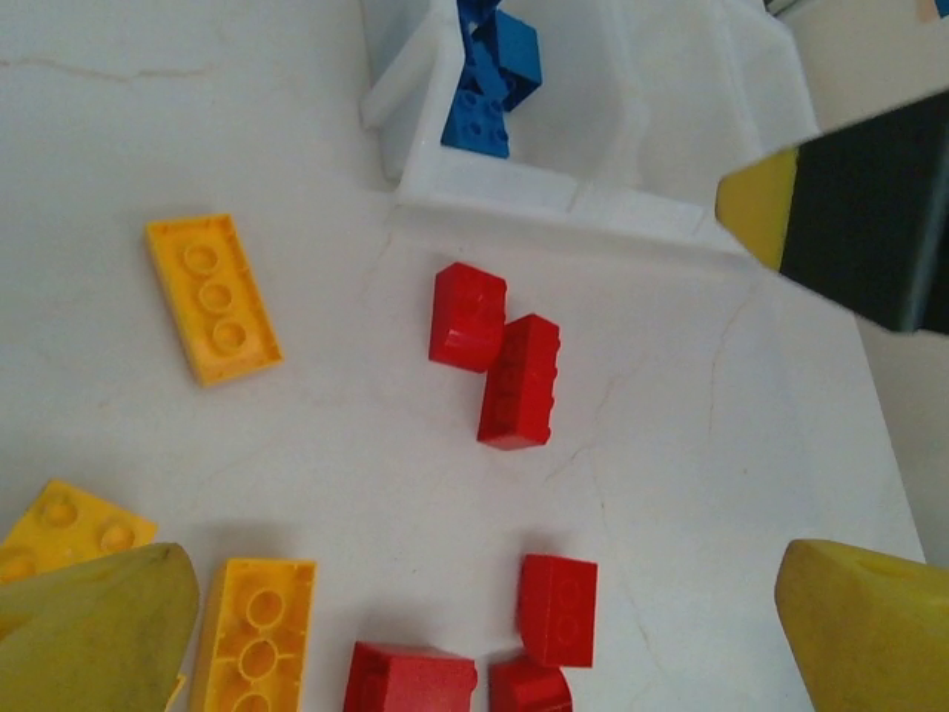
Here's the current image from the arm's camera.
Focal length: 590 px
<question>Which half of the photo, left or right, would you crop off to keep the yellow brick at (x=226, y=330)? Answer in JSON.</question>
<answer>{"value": "right"}</answer>
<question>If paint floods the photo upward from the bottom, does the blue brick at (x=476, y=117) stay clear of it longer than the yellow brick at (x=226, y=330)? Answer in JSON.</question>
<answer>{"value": "yes"}</answer>
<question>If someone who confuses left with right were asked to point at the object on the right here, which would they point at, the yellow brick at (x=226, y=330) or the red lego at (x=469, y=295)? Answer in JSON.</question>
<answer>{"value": "the yellow brick"}</answer>
